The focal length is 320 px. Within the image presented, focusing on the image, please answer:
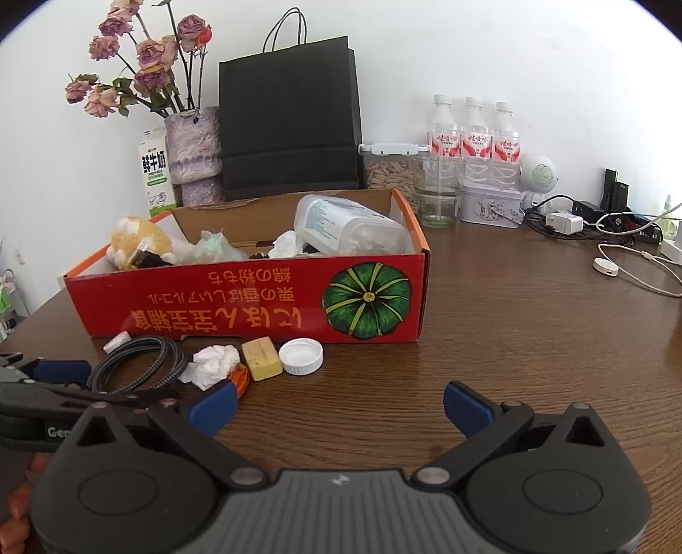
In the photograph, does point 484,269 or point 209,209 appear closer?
point 484,269

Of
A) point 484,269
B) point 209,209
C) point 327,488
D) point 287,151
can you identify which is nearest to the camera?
point 327,488

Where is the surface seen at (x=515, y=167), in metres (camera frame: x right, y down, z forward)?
(0.328, -0.266, 0.492)

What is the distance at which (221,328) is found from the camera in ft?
0.75

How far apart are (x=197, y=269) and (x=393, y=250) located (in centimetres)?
15.3

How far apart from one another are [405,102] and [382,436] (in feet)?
1.93

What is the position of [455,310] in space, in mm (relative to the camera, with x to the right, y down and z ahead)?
(97, 3, 262)

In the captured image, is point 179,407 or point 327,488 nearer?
point 327,488

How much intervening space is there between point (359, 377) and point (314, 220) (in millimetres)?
132

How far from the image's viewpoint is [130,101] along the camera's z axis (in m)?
0.42

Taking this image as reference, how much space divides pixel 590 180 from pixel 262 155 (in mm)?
691

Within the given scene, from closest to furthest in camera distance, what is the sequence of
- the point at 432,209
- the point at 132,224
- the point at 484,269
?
the point at 132,224
the point at 484,269
the point at 432,209

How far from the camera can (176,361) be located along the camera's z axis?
19.8cm

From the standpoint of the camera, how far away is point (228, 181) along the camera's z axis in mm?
534

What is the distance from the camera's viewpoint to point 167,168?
55.6cm

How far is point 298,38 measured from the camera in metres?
0.45

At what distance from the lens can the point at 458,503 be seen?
0.05m

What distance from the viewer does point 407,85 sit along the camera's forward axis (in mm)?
488

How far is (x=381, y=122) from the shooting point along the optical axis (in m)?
0.54

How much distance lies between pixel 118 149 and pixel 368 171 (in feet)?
2.27

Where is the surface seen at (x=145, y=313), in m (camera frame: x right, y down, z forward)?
(-0.164, 0.005, 0.227)

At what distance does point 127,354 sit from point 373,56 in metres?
0.63

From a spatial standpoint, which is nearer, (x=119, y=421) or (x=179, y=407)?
(x=119, y=421)
